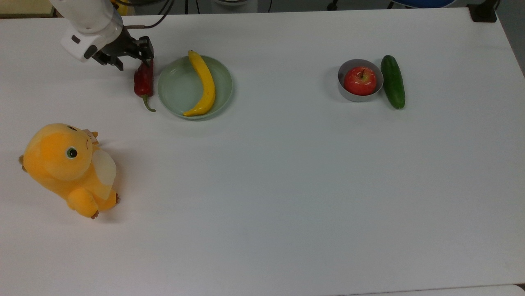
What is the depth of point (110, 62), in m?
0.887
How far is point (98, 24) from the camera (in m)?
0.697
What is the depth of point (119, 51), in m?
0.803
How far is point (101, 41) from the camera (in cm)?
73.3
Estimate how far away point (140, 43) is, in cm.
83.6
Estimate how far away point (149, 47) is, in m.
0.852
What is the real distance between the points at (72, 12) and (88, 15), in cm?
2.8
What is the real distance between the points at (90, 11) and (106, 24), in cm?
5.3
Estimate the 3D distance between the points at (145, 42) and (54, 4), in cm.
22.6
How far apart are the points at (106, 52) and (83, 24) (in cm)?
11.5
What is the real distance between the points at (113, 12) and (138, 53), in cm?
15.7
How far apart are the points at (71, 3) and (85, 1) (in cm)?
2.3
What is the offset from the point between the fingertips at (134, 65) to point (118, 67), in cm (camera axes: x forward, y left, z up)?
-2.1, 3.3, -1.0
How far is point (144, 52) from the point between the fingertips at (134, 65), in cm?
6.7
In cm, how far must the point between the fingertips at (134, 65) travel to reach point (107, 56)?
7.0
